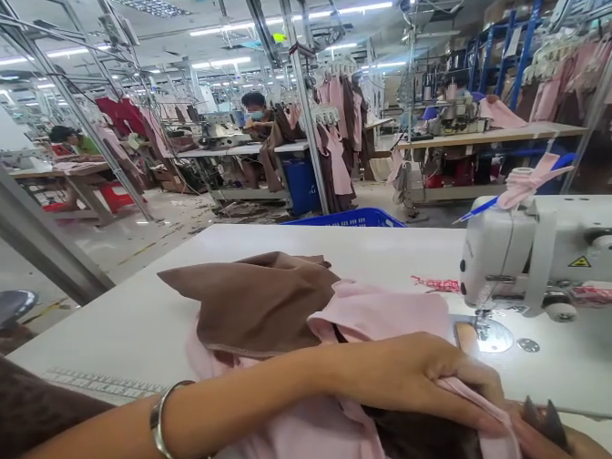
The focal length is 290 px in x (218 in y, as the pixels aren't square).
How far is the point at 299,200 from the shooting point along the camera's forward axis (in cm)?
244.1

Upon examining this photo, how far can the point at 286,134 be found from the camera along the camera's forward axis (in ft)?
7.14

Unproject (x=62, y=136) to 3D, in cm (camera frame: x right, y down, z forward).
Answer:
(-211.0, -107.7, 281.0)

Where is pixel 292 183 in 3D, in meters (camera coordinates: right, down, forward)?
(-0.098, -0.485, 2.309)

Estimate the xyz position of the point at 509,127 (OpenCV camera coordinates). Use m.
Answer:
(1.291, -0.862, 1.695)

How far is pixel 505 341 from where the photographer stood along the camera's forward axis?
30.7 centimetres

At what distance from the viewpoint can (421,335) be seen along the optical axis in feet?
0.66

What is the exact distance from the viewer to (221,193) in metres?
2.72

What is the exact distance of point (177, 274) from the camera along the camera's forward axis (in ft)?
1.27

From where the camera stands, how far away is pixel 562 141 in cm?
159.1

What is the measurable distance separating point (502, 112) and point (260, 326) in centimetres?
217.0

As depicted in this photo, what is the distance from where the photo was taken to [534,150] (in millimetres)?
1644

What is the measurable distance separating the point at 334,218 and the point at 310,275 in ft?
4.66

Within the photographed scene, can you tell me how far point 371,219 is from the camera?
67.47 inches

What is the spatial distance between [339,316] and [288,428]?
4.73 inches

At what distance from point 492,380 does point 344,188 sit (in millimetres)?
2170

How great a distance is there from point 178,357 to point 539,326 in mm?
471
